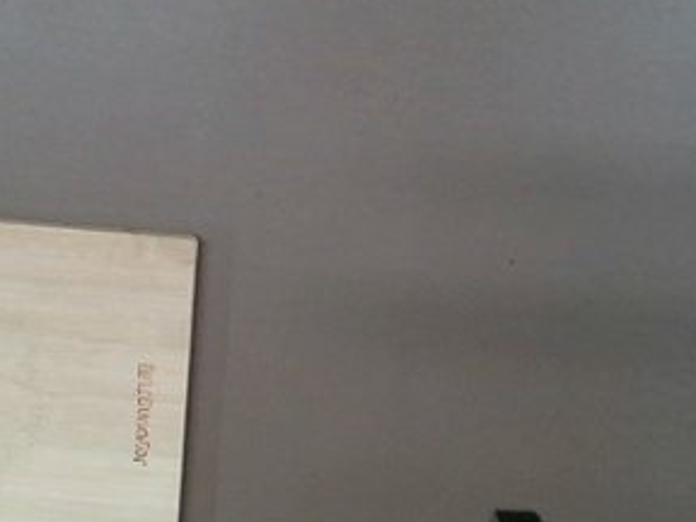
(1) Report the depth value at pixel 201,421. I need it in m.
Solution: 0.622 metres
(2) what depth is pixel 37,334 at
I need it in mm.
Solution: 591 millimetres
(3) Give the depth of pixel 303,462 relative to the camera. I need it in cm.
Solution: 63.2 centimetres
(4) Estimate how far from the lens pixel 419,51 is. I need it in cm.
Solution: 58.0 centimetres
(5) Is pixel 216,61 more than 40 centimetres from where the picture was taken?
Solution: yes
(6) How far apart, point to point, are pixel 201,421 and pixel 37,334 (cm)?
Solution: 12.2 centimetres
